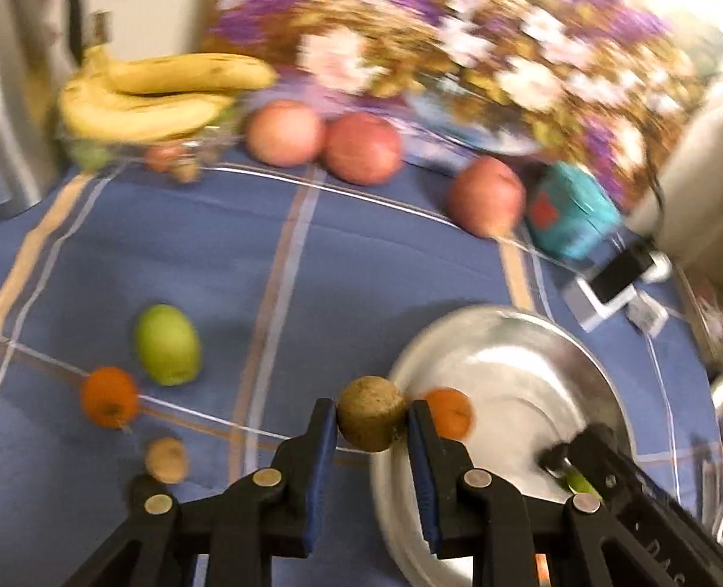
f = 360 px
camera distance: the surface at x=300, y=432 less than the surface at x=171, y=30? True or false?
true
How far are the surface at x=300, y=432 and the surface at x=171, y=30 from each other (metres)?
0.47 meters
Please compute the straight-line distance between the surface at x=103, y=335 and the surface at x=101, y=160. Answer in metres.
0.18 meters
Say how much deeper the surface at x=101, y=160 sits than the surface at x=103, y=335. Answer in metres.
0.06 meters
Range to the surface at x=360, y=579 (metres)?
0.16 meters
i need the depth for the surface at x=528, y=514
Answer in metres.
0.06 meters
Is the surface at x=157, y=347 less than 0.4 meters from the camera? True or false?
true
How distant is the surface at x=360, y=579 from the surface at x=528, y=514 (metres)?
0.16 meters
